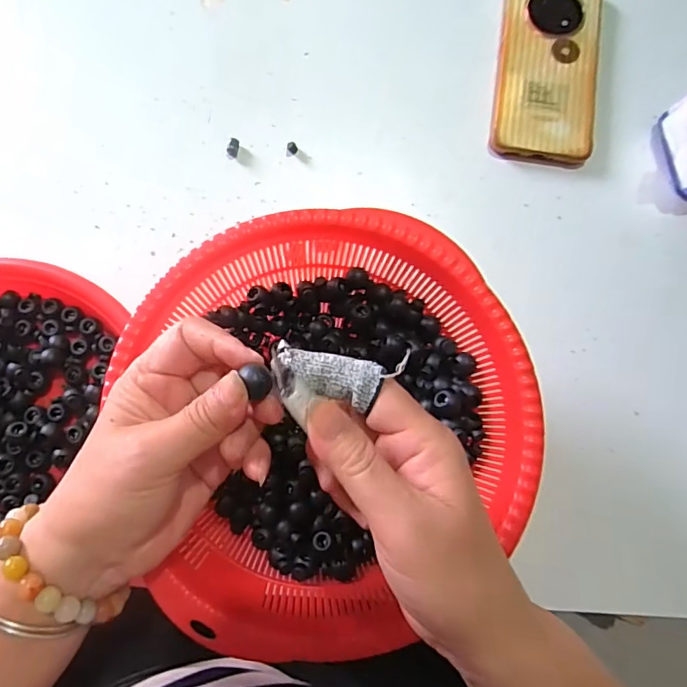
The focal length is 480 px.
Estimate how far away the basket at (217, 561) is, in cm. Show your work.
Endpoints: (323, 209), (323, 660)
True span ≈ 28.5 cm
Apparent span = 660 - 209 = 451 px
Depth = focal length · true span / apparent span = 480 · 28.5 / 451 = 30.3 cm
